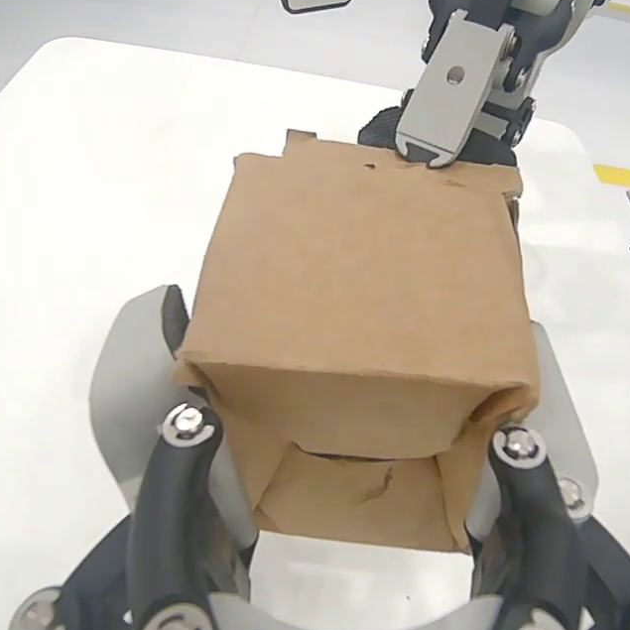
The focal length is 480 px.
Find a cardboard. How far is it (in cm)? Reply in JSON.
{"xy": [358, 341], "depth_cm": 9.4}
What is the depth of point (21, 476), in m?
0.24
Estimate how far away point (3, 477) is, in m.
0.24
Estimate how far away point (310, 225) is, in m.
0.11
